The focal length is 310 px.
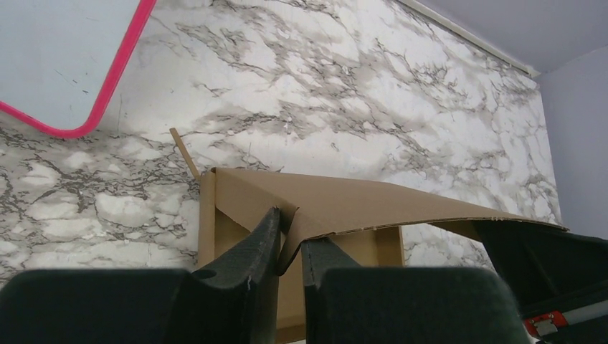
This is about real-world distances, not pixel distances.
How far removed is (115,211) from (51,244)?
0.137 ft

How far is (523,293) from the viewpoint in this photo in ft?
0.66

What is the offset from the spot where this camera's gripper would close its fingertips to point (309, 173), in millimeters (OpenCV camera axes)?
(10, -21, 175)

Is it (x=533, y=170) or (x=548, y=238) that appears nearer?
(x=548, y=238)

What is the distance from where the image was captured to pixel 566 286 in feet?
0.61

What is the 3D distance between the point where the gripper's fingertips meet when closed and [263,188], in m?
0.03

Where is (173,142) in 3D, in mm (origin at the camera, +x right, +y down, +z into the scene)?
(-113, -28, 262)

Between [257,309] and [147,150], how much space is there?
8.76 inches

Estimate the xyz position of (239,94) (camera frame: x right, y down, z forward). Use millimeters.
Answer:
(-65, -79, 302)

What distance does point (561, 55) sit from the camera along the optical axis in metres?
0.63

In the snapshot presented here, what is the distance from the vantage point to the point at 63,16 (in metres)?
0.17

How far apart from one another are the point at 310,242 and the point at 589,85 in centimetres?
78.1

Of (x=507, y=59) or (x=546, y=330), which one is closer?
(x=546, y=330)

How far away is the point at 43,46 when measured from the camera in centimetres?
17.2

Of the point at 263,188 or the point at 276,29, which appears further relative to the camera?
the point at 276,29

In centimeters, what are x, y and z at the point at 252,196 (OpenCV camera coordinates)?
(-3.1, 1.2, 17.6)

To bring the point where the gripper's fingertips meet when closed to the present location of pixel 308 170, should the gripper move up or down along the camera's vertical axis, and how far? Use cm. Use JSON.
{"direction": "up", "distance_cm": 2.4}

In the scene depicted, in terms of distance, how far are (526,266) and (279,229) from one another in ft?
0.60

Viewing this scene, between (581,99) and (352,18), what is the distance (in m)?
0.54

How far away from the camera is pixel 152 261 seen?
0.24 m

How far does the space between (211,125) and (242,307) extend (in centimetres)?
24.9

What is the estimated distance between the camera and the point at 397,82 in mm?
423

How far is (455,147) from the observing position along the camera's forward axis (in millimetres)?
461

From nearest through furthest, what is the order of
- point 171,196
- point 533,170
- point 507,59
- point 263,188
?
1. point 263,188
2. point 171,196
3. point 533,170
4. point 507,59

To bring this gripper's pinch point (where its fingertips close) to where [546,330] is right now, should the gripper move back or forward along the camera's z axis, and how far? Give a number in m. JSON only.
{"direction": "forward", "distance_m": 0.018}

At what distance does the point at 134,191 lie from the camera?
9.45 inches

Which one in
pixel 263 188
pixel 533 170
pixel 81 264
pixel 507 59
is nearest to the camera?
pixel 263 188
